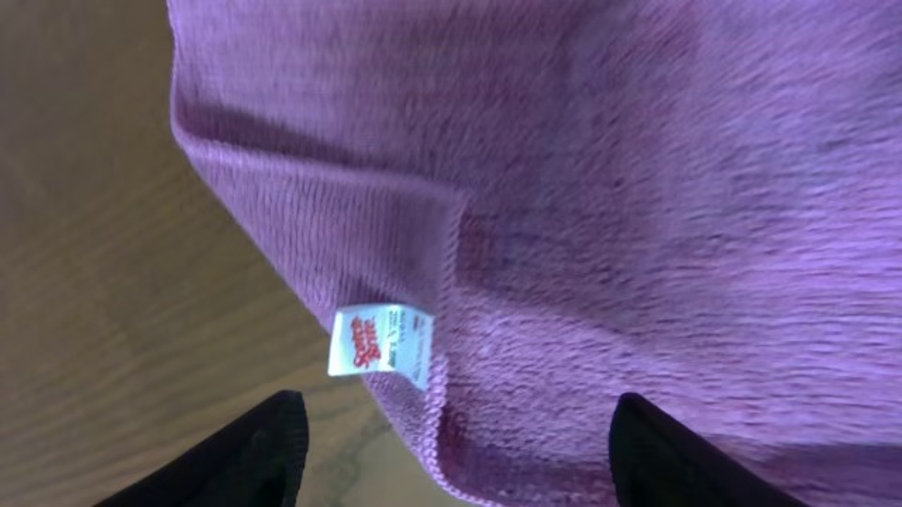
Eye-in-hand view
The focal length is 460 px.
1. how far do I still have to push forward to be even with the lilac cloth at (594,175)
(Unit: cm) Tell me briefly.
Approx. 5.3 centimetres.
2. Relative to my gripper, is the tag on the left or the right? Tell me briefly.
Left!
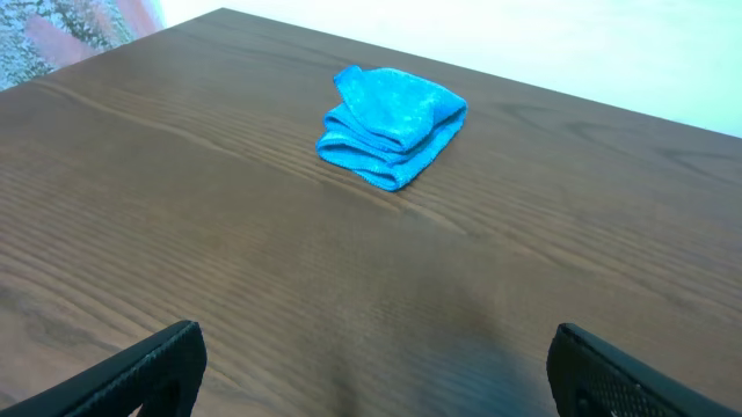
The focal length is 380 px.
3. how far do I still have to push forward to be even with the cloth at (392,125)
(Unit: cm) Tell me briefly.
Approx. 29.6 centimetres.
4. Relative to my gripper, is the cloth on the left or the right? Tell me briefly.
Right!
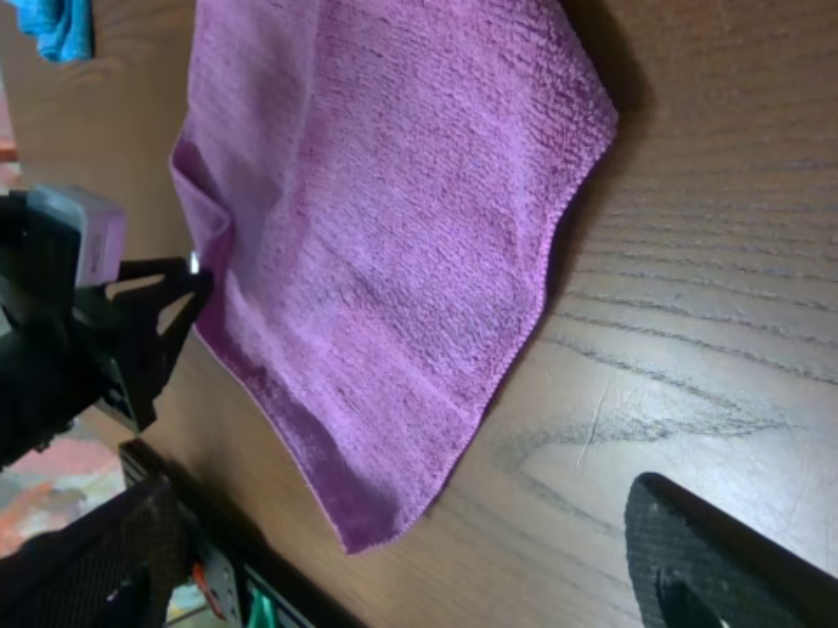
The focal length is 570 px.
5. how far do I still have to push forward to be even with the cloth at (402,122)
(Unit: cm) Tell me briefly.
Approx. 18.3 centimetres.
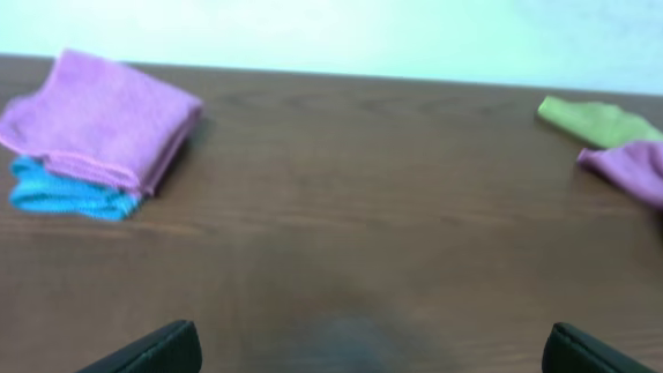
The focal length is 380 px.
6. how far do I still have to push forward to be even with the lilac cloth at (105,121)
(Unit: cm) Tell me briefly.
Approx. 27.8 centimetres.
